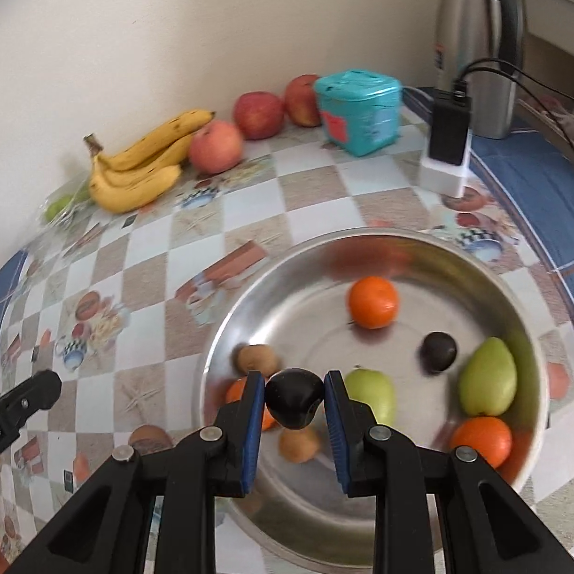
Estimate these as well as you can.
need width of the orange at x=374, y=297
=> 3.5 cm
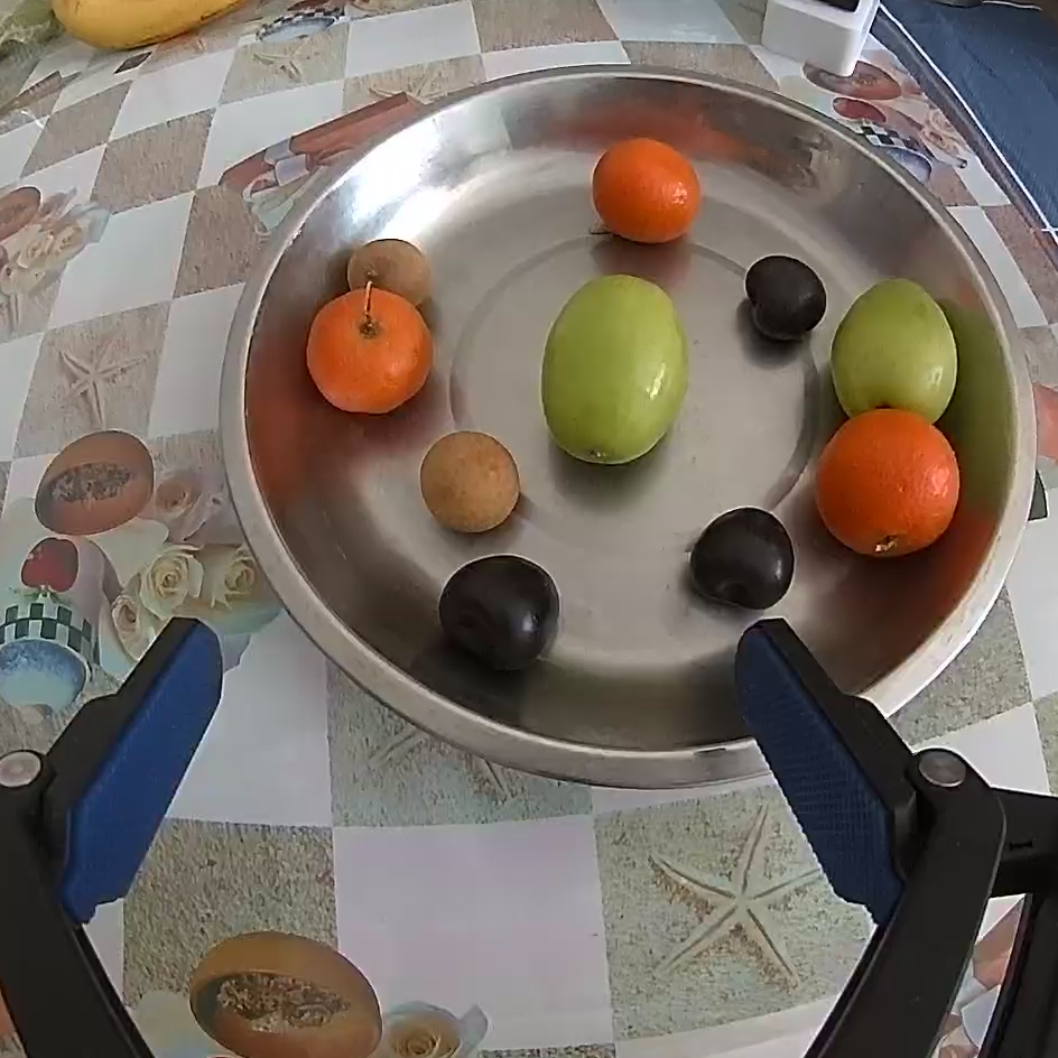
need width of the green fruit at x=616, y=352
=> 3.6 cm
